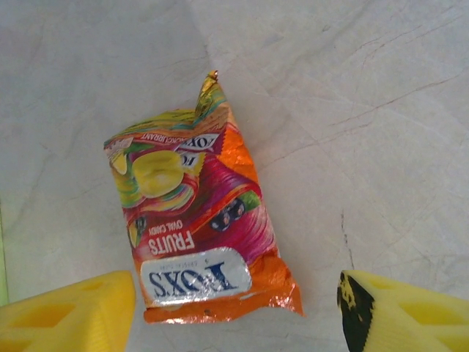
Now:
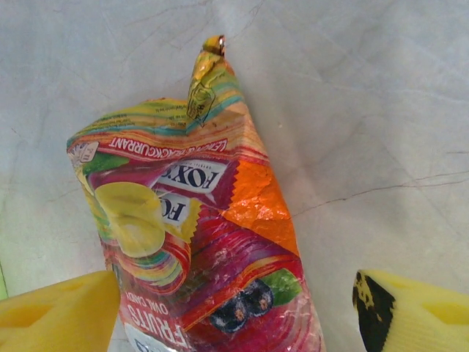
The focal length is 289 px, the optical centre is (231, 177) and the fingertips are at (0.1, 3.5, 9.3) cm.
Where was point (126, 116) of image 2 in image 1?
[151, 122]
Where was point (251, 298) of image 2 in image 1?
[233, 209]
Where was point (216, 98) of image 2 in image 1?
[213, 101]
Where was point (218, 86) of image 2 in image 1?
[215, 94]
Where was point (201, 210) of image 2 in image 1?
[205, 156]
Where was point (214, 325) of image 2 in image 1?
[211, 227]
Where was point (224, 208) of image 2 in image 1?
[218, 154]
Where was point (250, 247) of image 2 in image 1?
[232, 179]
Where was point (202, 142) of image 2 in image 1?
[203, 130]
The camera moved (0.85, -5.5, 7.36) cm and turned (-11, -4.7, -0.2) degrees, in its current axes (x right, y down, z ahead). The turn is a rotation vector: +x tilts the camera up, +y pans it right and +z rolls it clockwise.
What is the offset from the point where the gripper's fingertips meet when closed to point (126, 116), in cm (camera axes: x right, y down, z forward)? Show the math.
In image 1: (151, 122)
Lens distortion: small
With the camera's turn undone = (151, 122) rotated by (11, 4.7, 0.2) degrees = (173, 63)
Shift in y = 63 - 116 = -53 px
Pixels from centre = 63 - 177 = -114 px
Depth = (focal length * move down - pixels from centre * move ahead) / shift = (289 * (-5.5) - (-114) * 7.36) / (-53) = (-1589.5 - (-839.04)) / (-53) = -750.46 / (-53) = 14.2 cm
Right of the camera = (x - centre x) * depth / focal length = (126 - 231) * 14.2 / 289 = -5.2 cm
Down from the camera = (y - centre y) * depth / focal length = (116 - 177) * 14.2 / 289 = -3.0 cm
From the fingertips = (right, down, depth) - fingertips = (-5.2, -3.0, 14.2) - (0.1, 3.5, 9.3) = (-5.3, -6.5, 4.9) cm
If I closed now, would that point be between the fingertips? no
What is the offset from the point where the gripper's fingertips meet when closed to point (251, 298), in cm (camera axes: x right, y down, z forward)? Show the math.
In image 1: (233, 209)
Lens distortion: small
With the camera's turn undone = (233, 209) rotated by (11, 4.7, 0.2) degrees = (257, 153)
Shift in y = 153 - 298 = -145 px
Pixels from centre = 153 - 177 = -24 px
Depth = (focal length * move down - pixels from centre * move ahead) / shift = (289 * (-5.5) - (-24) * 7.36) / (-145) = (-1589.5 - (-176.64)) / (-145) = -1412.86 / (-145) = 9.7 cm
Right of the camera = (x - centre x) * depth / focal length = (251 - 231) * 9.7 / 289 = 0.7 cm
Down from the camera = (y - centre y) * depth / focal length = (298 - 177) * 9.7 / 289 = 4.1 cm
From the fingertips = (right, down, depth) - fingertips = (0.7, 4.1, 9.7) - (0.1, 3.5, 9.3) = (0.6, 0.6, 0.4) cm
If I closed now, would that point be between the fingertips? yes
